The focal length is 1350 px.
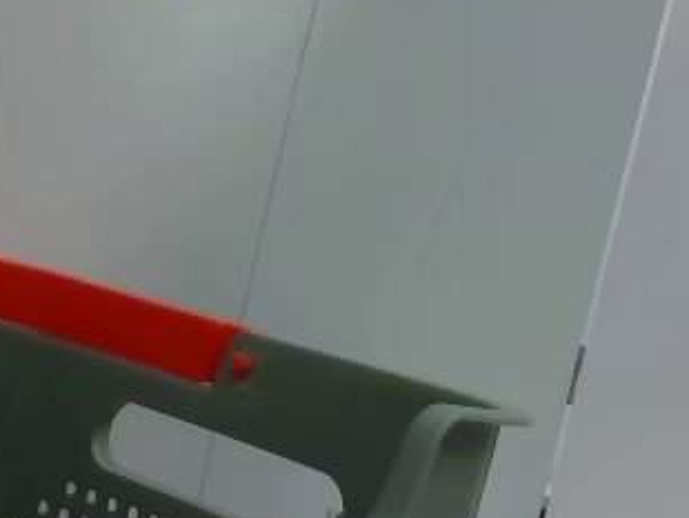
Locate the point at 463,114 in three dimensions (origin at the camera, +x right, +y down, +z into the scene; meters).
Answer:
(0.069, -0.084, 0.801)

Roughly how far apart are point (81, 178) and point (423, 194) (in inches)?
10.48

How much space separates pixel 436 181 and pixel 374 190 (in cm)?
6.1

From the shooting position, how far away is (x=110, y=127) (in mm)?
577

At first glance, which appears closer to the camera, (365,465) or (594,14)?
(365,465)

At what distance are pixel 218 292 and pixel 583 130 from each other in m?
0.36

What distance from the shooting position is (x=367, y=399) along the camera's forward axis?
0.42 meters

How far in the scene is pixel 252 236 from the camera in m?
0.67

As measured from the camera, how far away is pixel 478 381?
882 millimetres

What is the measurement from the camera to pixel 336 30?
0.69 metres

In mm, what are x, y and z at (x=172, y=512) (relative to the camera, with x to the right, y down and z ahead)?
(-59, 88, 464)

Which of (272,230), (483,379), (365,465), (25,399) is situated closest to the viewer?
(365,465)

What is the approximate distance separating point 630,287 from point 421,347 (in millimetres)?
224

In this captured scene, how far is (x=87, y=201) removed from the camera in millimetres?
575

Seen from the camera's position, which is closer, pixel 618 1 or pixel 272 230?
pixel 272 230

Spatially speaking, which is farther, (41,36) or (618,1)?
(618,1)

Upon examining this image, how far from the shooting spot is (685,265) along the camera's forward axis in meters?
0.96

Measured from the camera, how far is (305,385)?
440 millimetres

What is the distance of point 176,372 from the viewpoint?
472mm

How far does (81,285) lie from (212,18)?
17.1 cm

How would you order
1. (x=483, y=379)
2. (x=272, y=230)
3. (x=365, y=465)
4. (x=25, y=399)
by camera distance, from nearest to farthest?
1. (x=365, y=465)
2. (x=25, y=399)
3. (x=272, y=230)
4. (x=483, y=379)

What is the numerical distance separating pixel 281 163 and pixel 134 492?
244 millimetres

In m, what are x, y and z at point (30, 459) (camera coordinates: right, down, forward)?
(-0.117, 0.075, 0.494)
